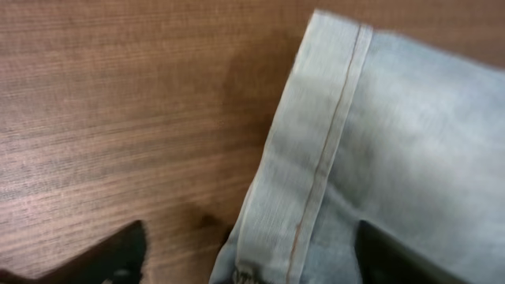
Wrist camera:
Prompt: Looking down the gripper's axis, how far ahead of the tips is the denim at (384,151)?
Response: 0.055 meters

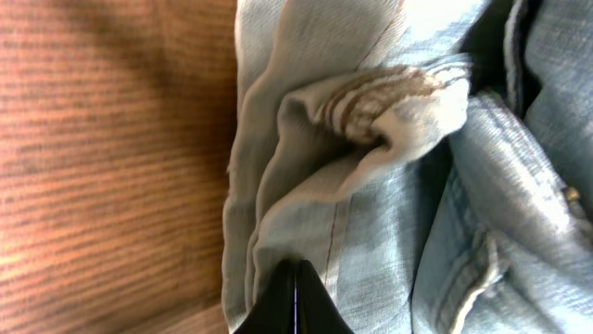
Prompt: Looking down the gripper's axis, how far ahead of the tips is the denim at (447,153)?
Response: 0.017 meters

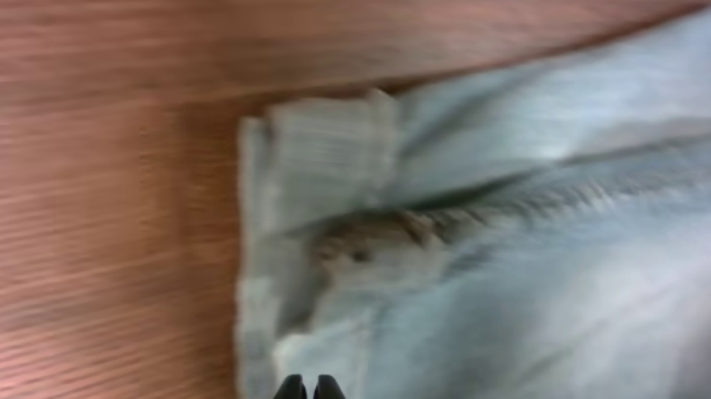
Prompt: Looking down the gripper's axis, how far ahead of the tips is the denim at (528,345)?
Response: 0.088 meters

